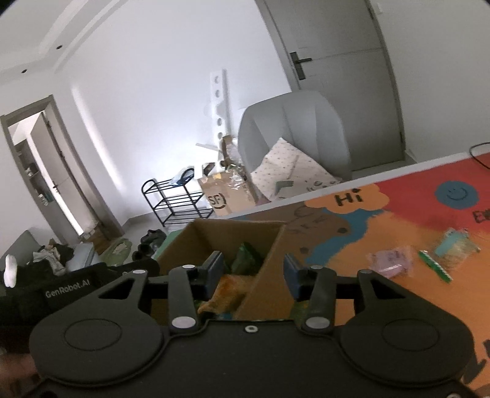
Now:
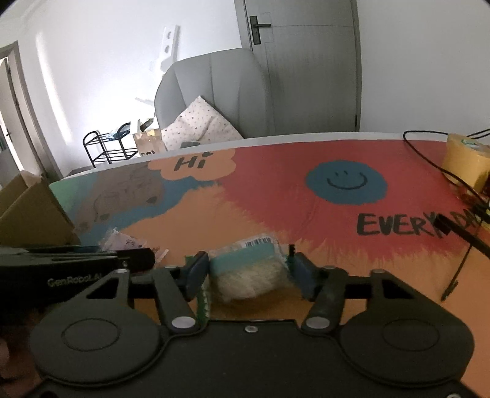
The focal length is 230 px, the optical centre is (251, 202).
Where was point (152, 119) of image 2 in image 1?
[213, 163]
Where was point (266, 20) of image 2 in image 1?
[306, 55]
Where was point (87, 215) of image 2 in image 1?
hidden
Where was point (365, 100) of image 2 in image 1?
[406, 116]
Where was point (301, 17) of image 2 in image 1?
[335, 47]
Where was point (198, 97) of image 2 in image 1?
[280, 139]
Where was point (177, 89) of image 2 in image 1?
[257, 132]
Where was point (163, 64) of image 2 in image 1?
[218, 108]
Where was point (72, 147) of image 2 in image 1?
[128, 196]
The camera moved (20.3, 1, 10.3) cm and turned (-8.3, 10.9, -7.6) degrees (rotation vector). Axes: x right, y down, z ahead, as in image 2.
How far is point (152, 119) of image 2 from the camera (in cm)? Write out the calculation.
Same point in image 1: (213, 163)
Lens distortion: too large to triangulate
Estimated depth ≈ 162.7 cm
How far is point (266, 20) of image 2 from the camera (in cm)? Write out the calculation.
Same point in image 1: (306, 55)
Lens distortion: too large to triangulate
Estimated depth ≈ 125.0 cm
